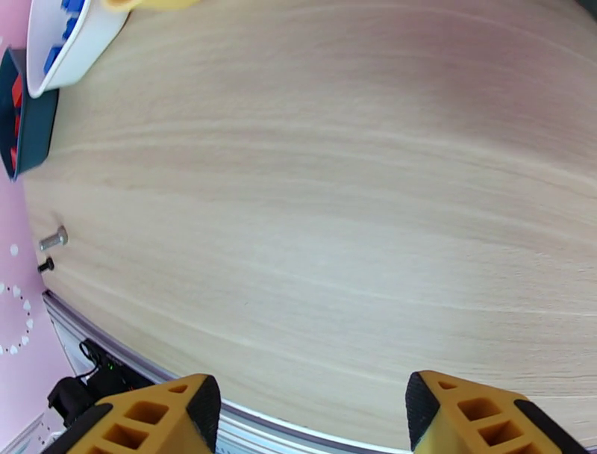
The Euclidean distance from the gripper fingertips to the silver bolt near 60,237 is 43 cm.
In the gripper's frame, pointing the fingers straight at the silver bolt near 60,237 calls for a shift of 35 cm to the left and 7 cm down.
